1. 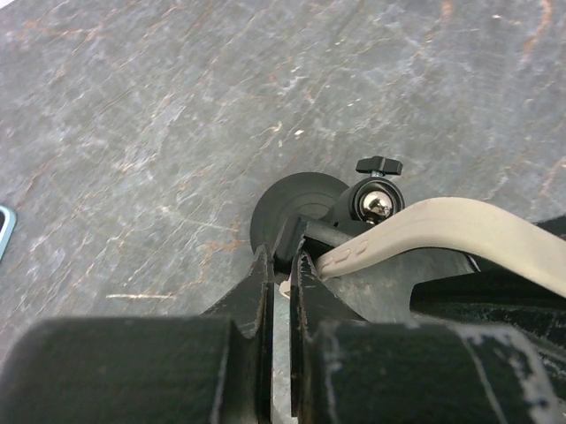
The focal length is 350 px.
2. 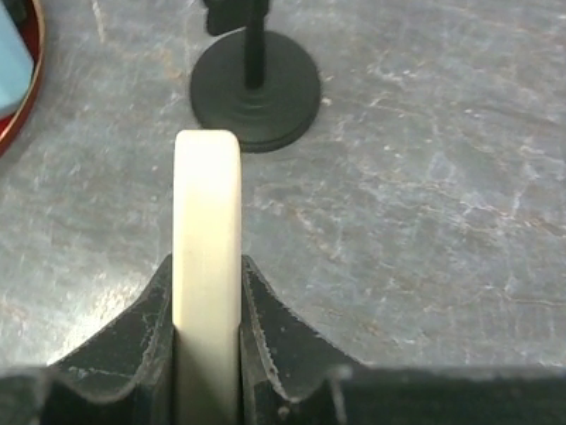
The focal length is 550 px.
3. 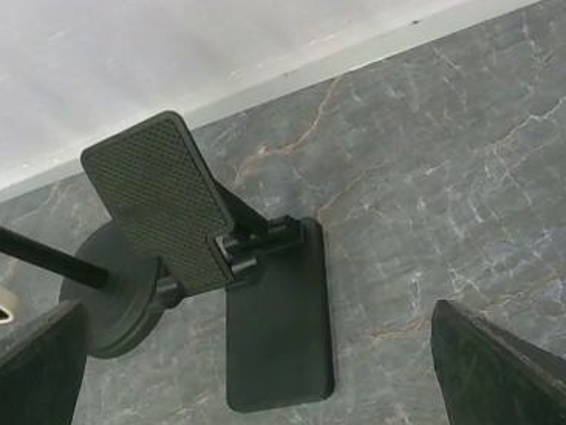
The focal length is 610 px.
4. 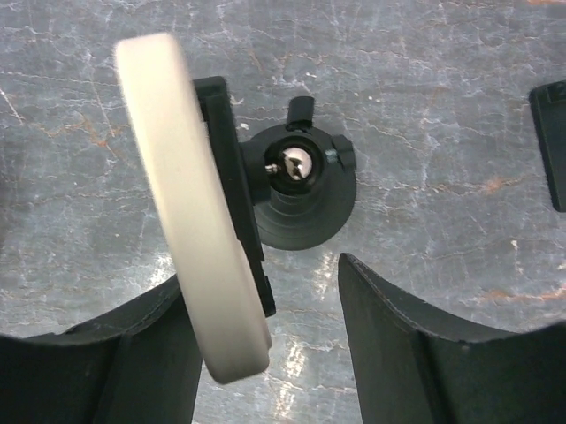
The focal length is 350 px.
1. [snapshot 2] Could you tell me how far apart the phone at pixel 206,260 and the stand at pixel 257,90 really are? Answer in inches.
I get 14.6 inches.
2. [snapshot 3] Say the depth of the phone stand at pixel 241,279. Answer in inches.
It's roughly 12.1 inches from the lens.
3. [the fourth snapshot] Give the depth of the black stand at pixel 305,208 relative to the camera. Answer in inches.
Its depth is about 12.1 inches.
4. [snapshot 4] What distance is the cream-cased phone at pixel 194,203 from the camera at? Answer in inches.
Looks like 3.0 inches.
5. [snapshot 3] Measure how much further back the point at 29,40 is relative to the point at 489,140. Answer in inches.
My estimate is 4.8 inches.
